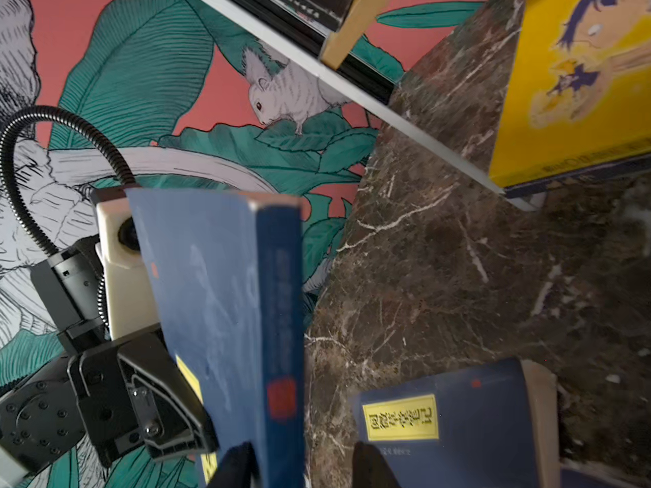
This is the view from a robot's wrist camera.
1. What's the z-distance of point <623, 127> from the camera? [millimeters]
192
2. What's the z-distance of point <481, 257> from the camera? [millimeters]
330
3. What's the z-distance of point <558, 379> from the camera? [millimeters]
229
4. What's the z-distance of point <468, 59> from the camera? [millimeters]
498
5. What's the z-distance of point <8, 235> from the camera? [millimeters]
511
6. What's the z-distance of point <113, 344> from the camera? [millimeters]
183
